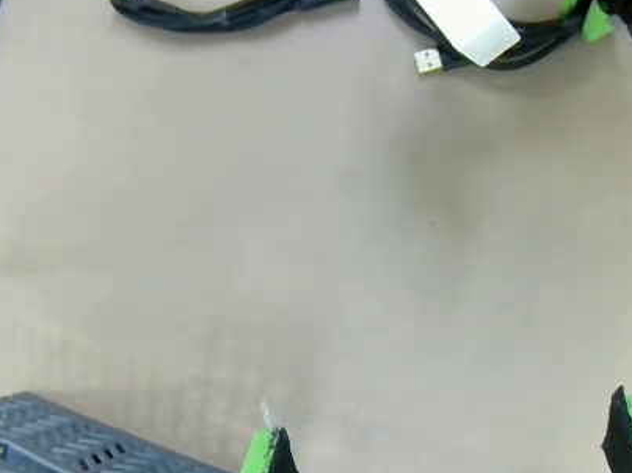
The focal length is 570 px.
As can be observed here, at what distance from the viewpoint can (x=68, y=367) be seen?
338mm

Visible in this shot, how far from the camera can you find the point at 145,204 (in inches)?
12.83

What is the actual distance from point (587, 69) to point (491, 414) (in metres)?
0.19

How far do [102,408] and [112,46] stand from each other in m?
0.23

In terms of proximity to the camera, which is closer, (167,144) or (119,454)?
(119,454)

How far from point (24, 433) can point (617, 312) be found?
1.078ft

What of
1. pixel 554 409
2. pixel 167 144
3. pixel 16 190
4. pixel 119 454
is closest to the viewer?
pixel 554 409

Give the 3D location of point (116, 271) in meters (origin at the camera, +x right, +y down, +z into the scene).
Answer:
(-0.120, 0.019, 0.330)

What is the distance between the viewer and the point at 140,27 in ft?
1.09

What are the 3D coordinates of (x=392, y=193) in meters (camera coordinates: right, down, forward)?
(0.039, -0.022, 0.291)

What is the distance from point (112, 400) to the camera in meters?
0.33

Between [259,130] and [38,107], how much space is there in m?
0.17

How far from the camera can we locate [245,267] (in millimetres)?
309

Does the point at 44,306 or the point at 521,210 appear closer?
the point at 521,210

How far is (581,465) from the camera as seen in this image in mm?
260

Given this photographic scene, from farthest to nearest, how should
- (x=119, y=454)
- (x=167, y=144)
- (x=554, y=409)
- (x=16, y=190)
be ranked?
1. (x=16, y=190)
2. (x=167, y=144)
3. (x=119, y=454)
4. (x=554, y=409)

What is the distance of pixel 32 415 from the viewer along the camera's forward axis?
0.31 m

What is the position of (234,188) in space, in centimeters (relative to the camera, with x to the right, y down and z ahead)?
(-4.5, -2.7, 31.2)

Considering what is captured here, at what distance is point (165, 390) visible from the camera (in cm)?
31.9

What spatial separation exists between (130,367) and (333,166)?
16.8 centimetres

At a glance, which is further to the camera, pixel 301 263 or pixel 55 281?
pixel 55 281

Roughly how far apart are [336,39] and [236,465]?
246 mm

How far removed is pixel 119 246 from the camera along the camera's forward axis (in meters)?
0.33
